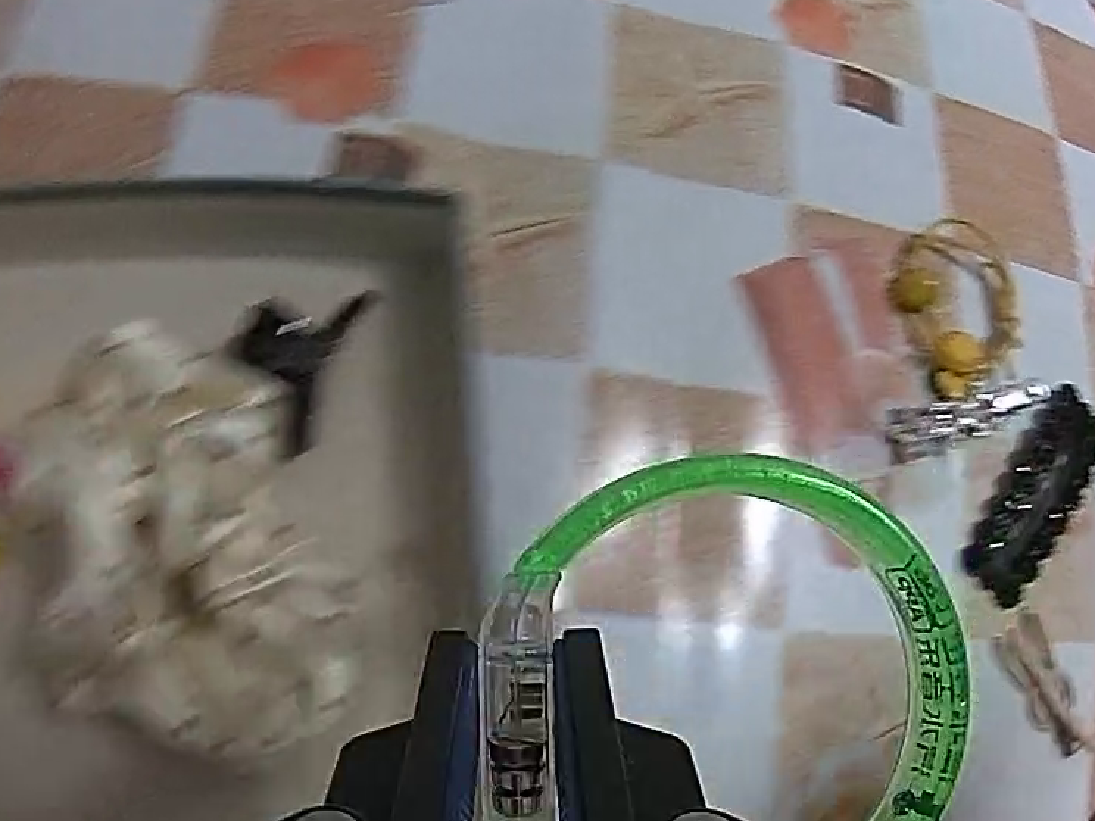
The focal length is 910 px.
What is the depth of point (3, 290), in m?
0.218
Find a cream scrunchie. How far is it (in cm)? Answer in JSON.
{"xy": [183, 553], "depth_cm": 19.0}
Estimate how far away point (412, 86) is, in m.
0.260
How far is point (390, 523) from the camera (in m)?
0.225
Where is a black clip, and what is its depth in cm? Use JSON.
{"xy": [295, 359], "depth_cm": 21.6}
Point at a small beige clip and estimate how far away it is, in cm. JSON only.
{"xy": [1047, 684], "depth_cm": 25.4}
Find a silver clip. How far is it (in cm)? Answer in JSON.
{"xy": [963, 418], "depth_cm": 27.0}
